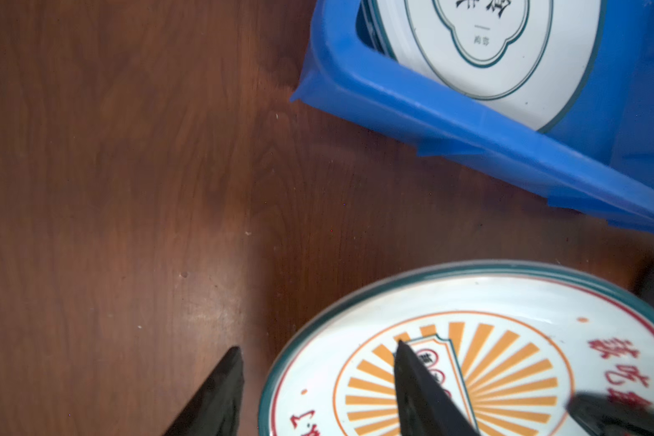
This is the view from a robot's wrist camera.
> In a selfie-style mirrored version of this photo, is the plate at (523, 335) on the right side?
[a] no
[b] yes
[a]
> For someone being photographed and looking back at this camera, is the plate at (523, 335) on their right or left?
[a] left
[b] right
[a]
